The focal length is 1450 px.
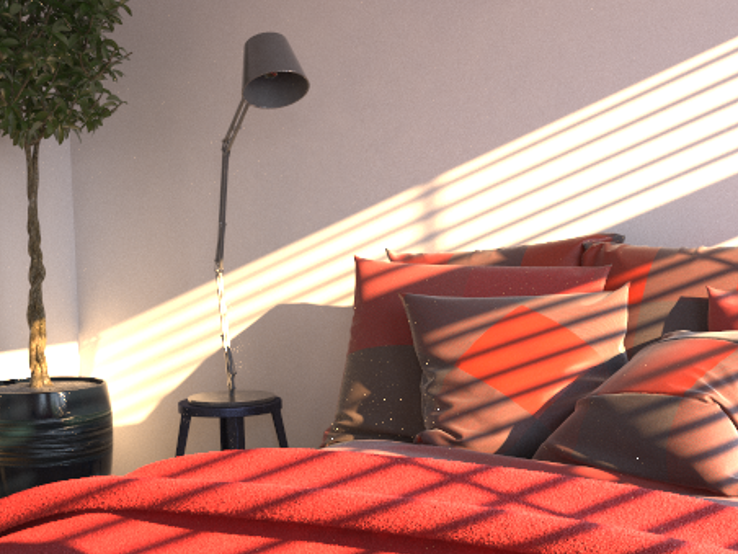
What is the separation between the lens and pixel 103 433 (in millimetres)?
4752

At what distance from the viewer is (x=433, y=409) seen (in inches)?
143

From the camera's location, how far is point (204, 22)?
5069mm

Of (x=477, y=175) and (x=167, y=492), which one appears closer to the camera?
(x=167, y=492)

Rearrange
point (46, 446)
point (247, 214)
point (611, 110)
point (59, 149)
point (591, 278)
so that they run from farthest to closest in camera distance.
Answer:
point (59, 149), point (247, 214), point (46, 446), point (611, 110), point (591, 278)

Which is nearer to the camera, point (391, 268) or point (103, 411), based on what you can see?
point (391, 268)

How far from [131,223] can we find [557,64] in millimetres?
1756

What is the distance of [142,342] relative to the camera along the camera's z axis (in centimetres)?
531

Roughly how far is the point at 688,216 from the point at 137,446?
228 centimetres

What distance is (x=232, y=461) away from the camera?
3043 mm

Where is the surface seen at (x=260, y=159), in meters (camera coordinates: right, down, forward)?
(-0.36, -0.40, 4.98)

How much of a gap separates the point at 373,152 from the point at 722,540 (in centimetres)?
255

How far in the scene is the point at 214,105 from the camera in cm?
507

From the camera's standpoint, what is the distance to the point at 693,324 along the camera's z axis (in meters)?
3.73

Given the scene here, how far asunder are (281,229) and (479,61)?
0.93m

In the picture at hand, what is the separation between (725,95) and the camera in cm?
409

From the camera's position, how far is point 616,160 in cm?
428

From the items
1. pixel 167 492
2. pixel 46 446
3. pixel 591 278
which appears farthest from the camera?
pixel 46 446

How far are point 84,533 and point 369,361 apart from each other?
54.2 inches

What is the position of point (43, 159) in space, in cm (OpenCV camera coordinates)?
(-115, -41, 532)

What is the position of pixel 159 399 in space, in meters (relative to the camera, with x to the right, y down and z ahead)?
(-0.75, 0.44, 5.29)

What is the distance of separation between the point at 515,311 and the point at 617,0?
3.58 ft

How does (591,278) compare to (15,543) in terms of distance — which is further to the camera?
(591,278)
